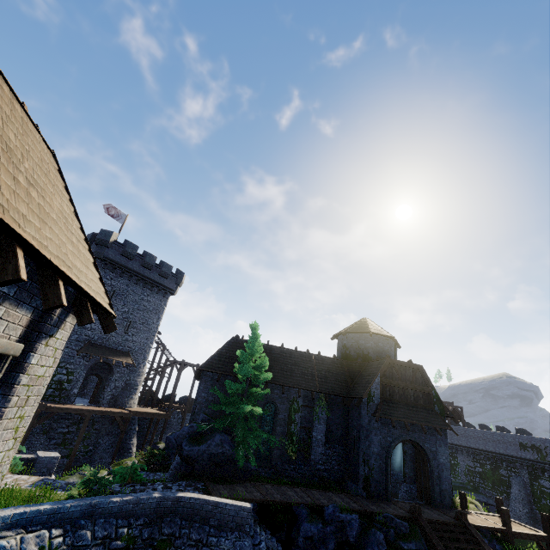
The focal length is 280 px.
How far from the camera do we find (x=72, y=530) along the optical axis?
839 centimetres

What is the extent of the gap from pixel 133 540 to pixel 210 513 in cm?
271

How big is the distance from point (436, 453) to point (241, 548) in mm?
16017

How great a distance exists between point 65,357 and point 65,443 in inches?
296

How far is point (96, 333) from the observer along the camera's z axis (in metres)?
28.5

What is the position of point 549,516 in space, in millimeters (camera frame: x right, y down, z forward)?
(16911, 14900, 16938)

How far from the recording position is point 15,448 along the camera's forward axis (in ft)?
18.4

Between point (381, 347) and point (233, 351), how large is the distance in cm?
1345

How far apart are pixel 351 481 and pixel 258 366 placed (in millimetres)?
10750

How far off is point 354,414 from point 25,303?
2222cm

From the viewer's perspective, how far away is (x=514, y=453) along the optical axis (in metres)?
35.2

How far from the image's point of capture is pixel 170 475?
1565 cm

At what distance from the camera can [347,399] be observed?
22.5 metres

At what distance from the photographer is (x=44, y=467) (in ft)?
48.0

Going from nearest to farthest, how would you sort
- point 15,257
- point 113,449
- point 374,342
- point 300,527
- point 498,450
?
point 15,257 → point 300,527 → point 374,342 → point 113,449 → point 498,450

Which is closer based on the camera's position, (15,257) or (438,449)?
(15,257)

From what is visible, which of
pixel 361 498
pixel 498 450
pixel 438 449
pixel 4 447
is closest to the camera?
pixel 4 447

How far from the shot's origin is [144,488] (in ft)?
42.0

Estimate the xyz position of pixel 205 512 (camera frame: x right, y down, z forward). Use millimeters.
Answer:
(-2714, 9322, 10789)

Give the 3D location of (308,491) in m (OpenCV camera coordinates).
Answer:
(2.01, 13.13, 16.70)

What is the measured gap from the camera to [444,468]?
19188 millimetres

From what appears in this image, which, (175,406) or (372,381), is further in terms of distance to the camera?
(175,406)

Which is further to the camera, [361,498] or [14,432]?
[361,498]
